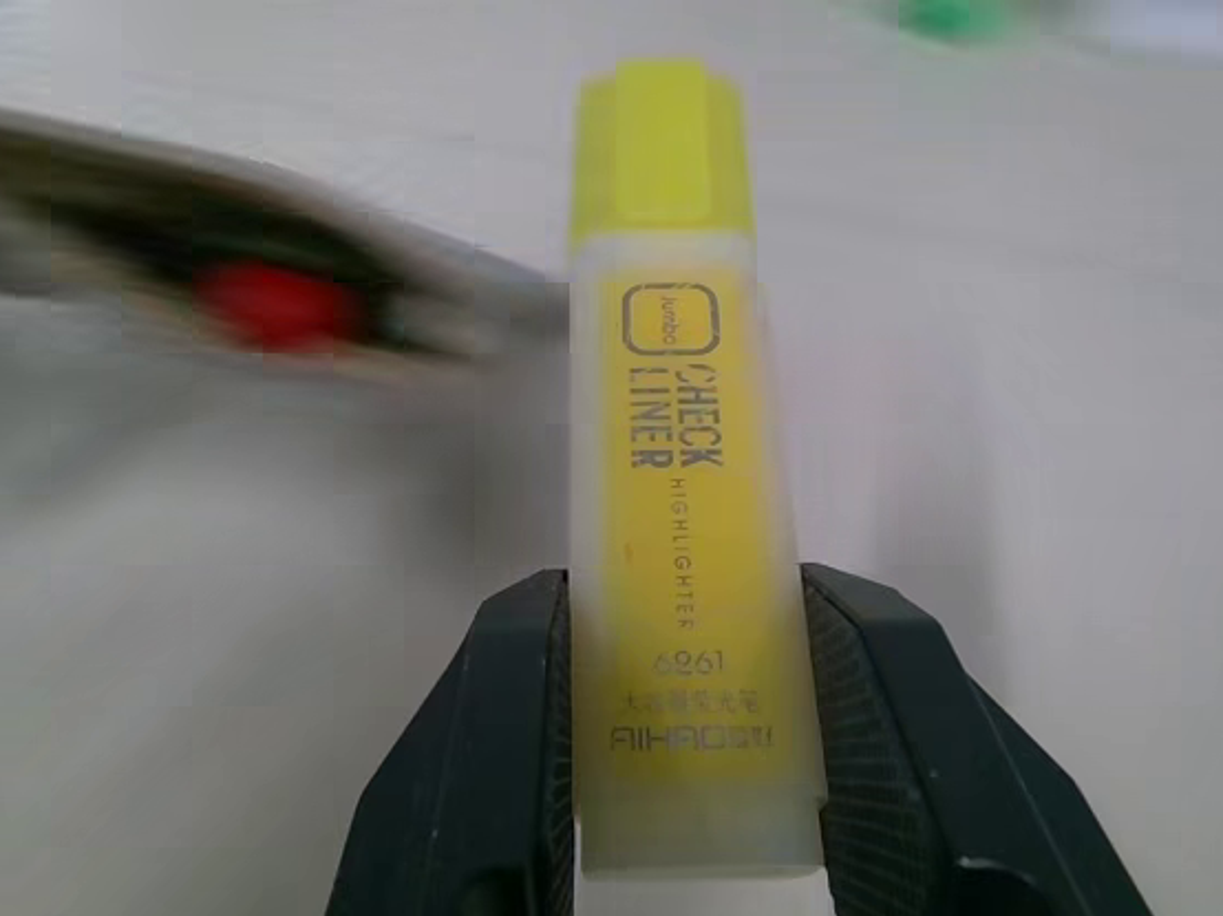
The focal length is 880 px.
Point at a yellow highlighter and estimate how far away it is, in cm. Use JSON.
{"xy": [696, 744], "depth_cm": 8.3}
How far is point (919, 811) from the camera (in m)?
0.06
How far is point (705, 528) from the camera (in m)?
0.09
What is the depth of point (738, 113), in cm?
12.3
